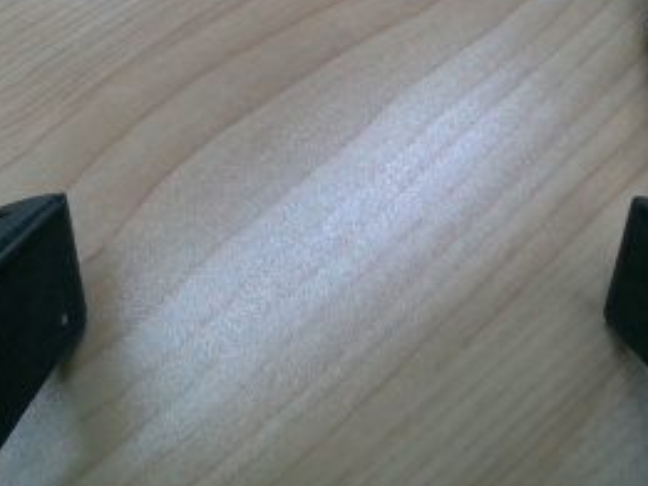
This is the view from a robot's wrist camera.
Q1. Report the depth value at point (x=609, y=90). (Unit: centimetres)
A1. approx. 11.7 cm

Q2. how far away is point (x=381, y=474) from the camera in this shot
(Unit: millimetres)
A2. approx. 89 mm

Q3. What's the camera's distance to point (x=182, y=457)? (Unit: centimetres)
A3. approx. 8.8 cm

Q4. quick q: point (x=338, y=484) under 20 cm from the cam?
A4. yes

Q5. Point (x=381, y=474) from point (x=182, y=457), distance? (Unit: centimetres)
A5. approx. 3.2 cm

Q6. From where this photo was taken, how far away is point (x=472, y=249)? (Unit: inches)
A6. approx. 4.0 in

